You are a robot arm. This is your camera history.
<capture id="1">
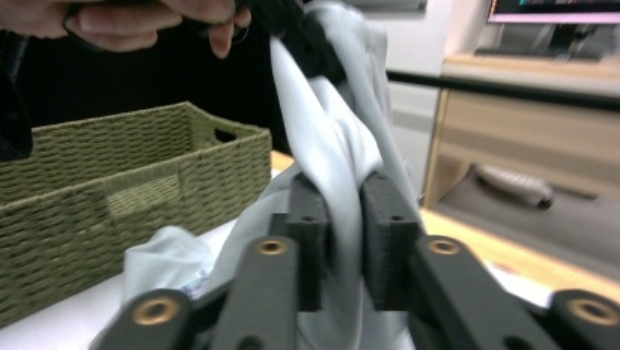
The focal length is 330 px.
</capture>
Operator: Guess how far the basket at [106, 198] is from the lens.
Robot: It's roughly 13.7 in from the lens.
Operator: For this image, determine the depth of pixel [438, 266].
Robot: The camera is 2.5 in from pixel [438, 266].
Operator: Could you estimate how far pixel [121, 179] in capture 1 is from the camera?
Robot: I'd say 13.9 in.
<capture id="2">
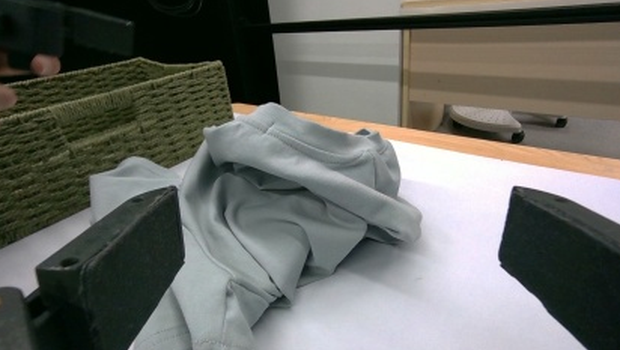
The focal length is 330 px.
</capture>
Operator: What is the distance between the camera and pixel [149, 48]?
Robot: About 55.1 in from the camera.
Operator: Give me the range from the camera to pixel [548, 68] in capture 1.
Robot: 43.3 in, roughly.
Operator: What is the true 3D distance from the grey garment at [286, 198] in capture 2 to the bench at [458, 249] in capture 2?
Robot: Roughly 5.7 in.
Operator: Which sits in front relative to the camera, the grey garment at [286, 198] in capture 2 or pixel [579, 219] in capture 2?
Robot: Pixel [579, 219] in capture 2, I think.
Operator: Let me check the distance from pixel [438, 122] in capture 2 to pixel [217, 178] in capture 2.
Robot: Somewhere around 75.4 in.
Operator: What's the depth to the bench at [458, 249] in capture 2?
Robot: Looks like 10.3 in.
